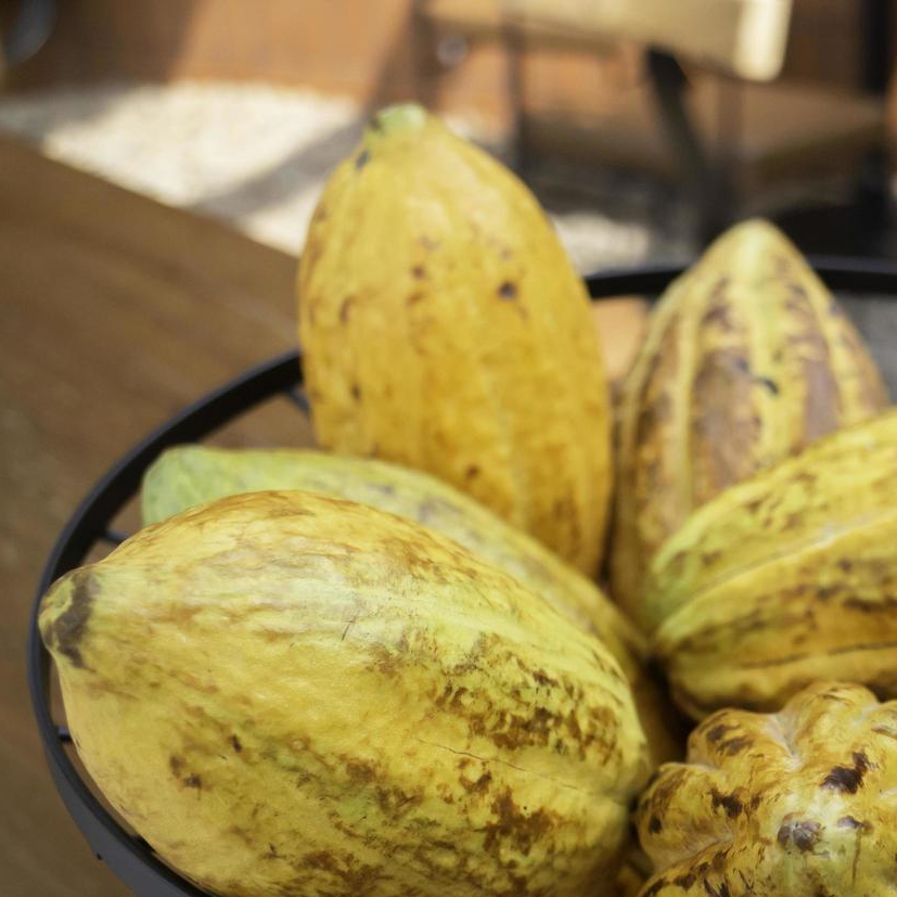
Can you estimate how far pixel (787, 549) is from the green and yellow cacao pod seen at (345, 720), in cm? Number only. 18.9
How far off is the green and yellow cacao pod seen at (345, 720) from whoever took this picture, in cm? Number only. 47.6
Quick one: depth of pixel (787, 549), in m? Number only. 0.626
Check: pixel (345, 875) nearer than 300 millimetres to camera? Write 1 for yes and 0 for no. 0
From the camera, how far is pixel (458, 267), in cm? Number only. 64.0
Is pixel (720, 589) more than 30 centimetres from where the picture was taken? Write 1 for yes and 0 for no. 1
